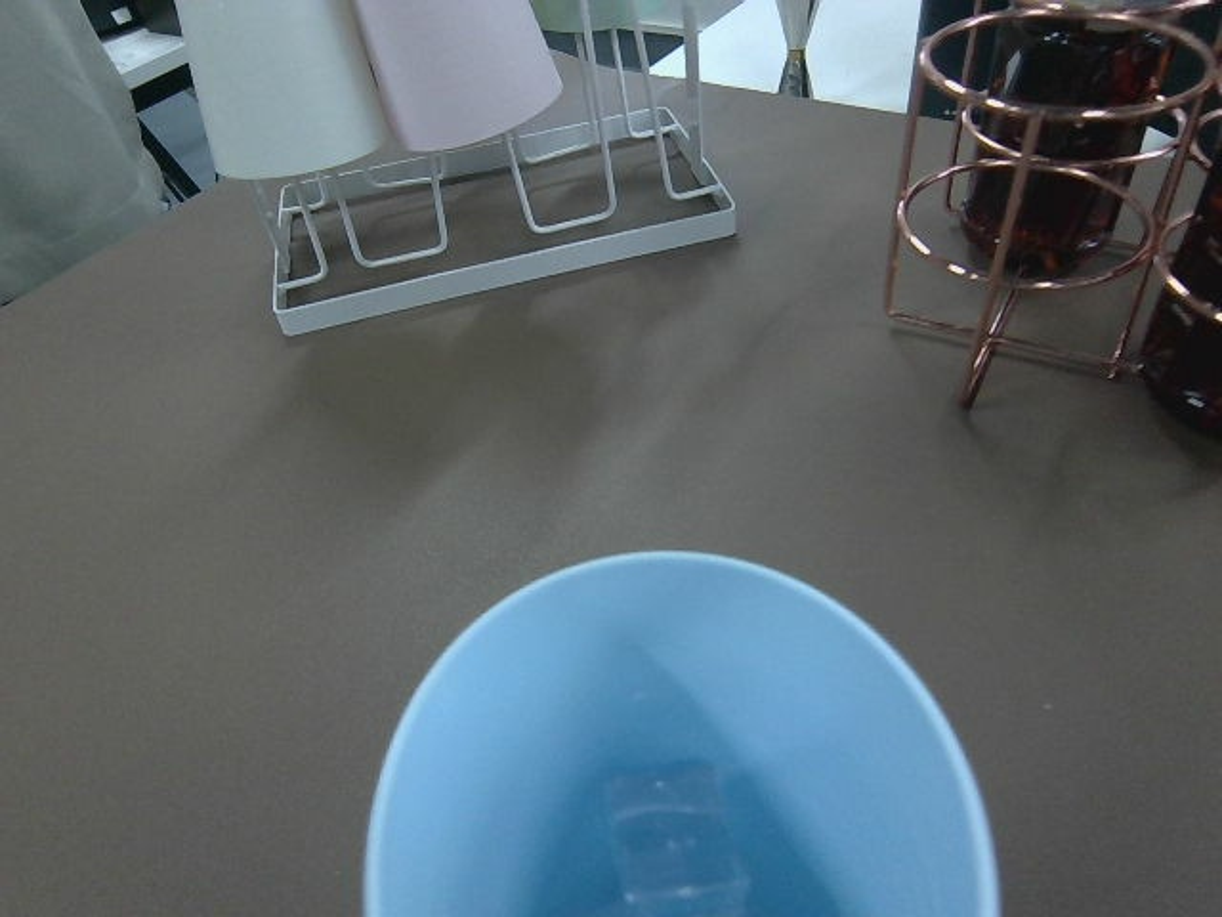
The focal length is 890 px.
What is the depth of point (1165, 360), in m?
0.307
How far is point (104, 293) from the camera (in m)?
0.468
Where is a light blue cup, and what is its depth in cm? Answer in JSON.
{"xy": [631, 663], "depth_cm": 15.8}
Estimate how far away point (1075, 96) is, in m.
0.327
